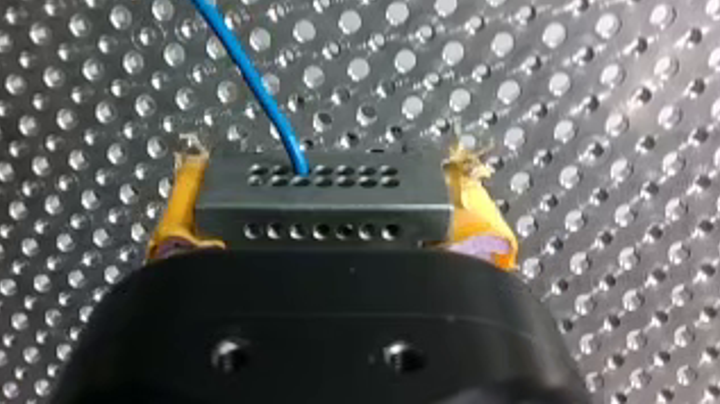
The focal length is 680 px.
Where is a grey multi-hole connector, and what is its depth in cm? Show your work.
Location: (371, 198)
Opposite edges: (198, 199), (448, 199)
Apparent size = 448 - 198 = 250 px
True size ~ 4.2 cm
Depth = focal length * true size / apparent size = 680 * 4.2 / 250 = 11.4 cm
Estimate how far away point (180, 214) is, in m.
0.117
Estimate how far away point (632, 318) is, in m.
0.300
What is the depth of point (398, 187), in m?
0.117
